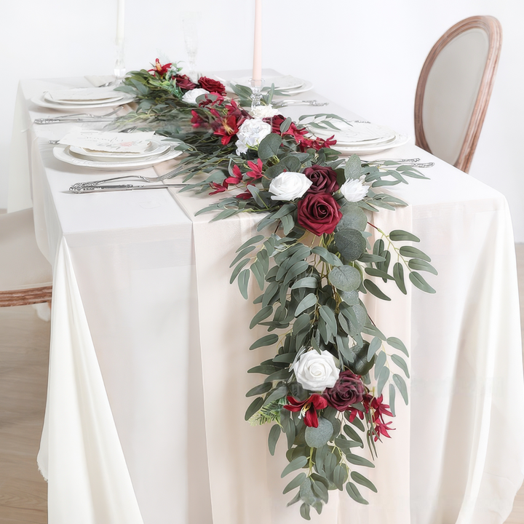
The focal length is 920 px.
Does the camera see the surface at (89, 265) from a shorter distance than the white dinner plate at (113, 165)?
1. No 2. Yes
2.

The white dinner plate at (113, 165) from the silver knife at (118, 187), distance?
1. 0.2 ft 2. 0.4 ft
2.

What's the distance from my viewpoint to the silver fork at (127, 177)?
1. 6.0 ft 2. 1.5 ft 3. 12.2 ft 4. 3.0 ft
1.

Can you tell how far the silver knife at (118, 187) is from the camera?
1. 9.9 ft 2. 5.8 ft 3. 3.5 ft 4. 2.1 ft
2.

What's the range from the camera to the surface at (221, 318)?
1. 0.8 ft 2. 5.6 ft 3. 1.6 ft 4. 3.0 ft
2.

From the camera, how far is the surface at (260, 231)?
1. 5.4 ft 2. 8.1 ft 3. 18.2 ft 4. 12.2 ft
1.

Estimate how far from the lens the surface at (496, 423) is.
1. 6.2 ft 2. 10.1 ft
1.

